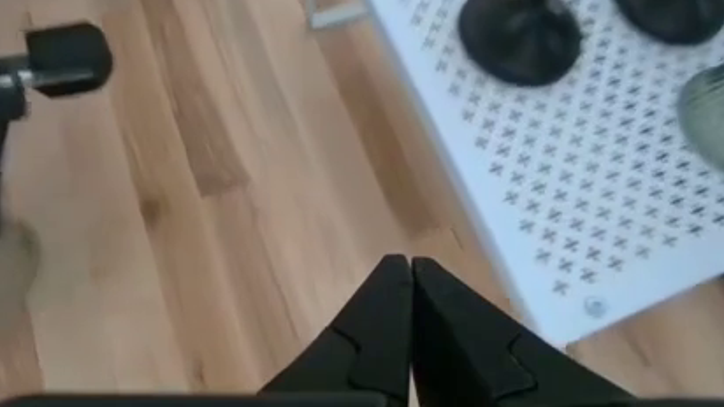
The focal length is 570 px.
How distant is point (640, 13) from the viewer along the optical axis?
31.7 cm

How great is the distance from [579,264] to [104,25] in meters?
0.41

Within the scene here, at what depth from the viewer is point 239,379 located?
0.38 m

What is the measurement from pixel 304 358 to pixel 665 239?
262 mm

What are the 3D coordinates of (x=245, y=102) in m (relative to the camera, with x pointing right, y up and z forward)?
(-0.094, 0.081, 0.455)

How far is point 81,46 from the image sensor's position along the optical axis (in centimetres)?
29.9

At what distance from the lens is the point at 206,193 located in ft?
1.40

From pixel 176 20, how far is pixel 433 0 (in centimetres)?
25.8

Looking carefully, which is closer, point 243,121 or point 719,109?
point 719,109

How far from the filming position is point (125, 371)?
378 mm

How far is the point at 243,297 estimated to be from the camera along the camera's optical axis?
0.40m

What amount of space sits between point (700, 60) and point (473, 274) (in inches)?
7.91

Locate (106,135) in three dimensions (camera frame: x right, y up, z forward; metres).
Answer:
(-0.197, 0.052, 0.435)

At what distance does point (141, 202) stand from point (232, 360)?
0.14 m

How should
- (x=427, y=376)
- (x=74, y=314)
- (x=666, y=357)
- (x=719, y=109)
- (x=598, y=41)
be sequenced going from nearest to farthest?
1. (x=427, y=376)
2. (x=719, y=109)
3. (x=598, y=41)
4. (x=74, y=314)
5. (x=666, y=357)

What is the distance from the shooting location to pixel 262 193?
430mm

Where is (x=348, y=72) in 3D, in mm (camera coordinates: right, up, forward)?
(-11, 110, 474)

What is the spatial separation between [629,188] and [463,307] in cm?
24.0

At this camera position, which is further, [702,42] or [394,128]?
[394,128]

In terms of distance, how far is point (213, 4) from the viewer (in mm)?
486

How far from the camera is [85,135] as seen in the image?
43.3 cm

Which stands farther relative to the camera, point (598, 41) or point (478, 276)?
point (478, 276)

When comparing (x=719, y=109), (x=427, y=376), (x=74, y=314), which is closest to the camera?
(x=427, y=376)
